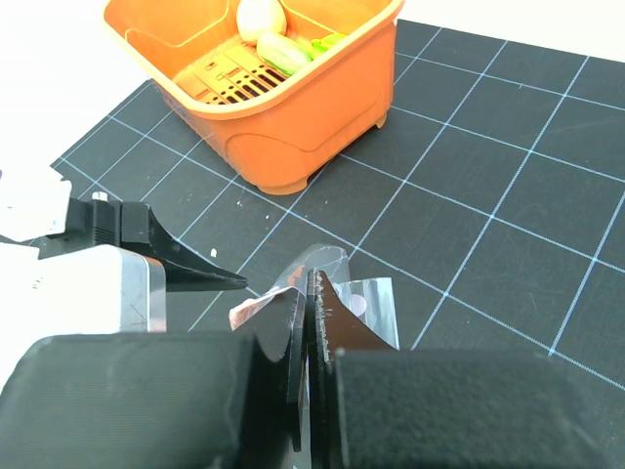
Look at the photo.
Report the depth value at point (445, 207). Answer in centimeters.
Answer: 44.4 cm
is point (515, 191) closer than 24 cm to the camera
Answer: No
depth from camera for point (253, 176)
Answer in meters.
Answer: 0.468 m
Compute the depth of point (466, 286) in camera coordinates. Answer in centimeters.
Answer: 39.2 cm
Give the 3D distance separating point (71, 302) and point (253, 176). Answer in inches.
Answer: 14.8 in
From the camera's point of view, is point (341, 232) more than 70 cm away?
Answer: No
